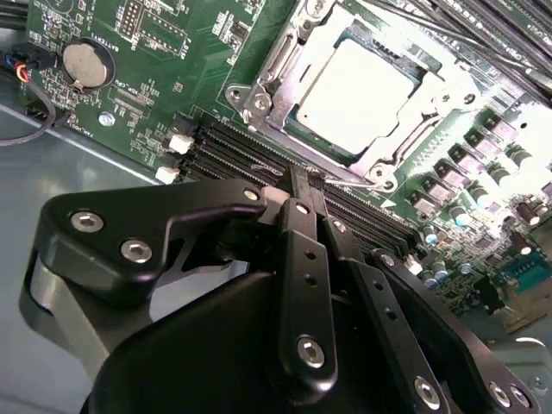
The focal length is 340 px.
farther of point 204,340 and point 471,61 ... Point 471,61
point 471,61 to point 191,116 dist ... 0.131 meters
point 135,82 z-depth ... 0.164 meters
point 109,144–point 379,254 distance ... 0.150 meters
